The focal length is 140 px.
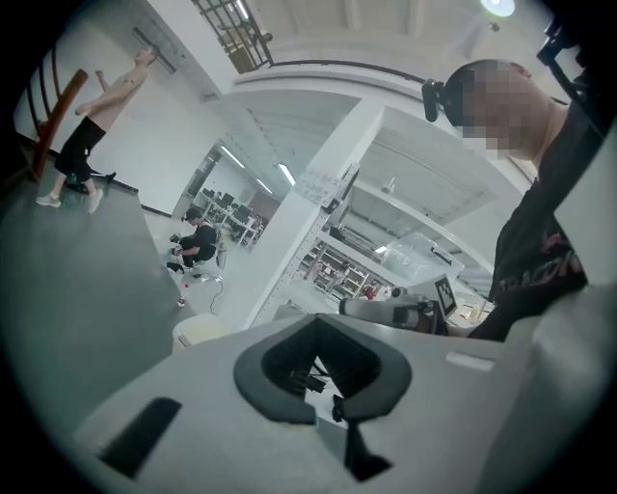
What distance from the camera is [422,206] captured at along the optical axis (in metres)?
2.10

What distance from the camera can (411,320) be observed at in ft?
0.54

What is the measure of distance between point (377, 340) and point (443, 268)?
1.02 metres

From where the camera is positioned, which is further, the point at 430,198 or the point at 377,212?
the point at 430,198

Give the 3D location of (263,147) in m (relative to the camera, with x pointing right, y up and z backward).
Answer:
(-1.163, 2.360, -3.041)

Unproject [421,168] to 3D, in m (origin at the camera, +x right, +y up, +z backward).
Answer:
(1.405, 0.976, -1.473)

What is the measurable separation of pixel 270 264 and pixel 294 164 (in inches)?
134.17

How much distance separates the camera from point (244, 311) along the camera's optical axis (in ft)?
2.79

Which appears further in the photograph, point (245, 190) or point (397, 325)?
point (245, 190)

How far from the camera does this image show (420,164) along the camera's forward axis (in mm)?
1430

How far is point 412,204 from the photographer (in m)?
2.24

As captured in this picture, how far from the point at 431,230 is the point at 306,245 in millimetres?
836

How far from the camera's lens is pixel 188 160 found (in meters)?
2.57

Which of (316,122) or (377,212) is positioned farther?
(316,122)

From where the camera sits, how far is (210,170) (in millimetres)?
4954

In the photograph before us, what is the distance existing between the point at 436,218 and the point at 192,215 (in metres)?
3.88

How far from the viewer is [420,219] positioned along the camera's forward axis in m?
0.79

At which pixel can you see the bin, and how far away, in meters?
[207, 330], 0.615 meters
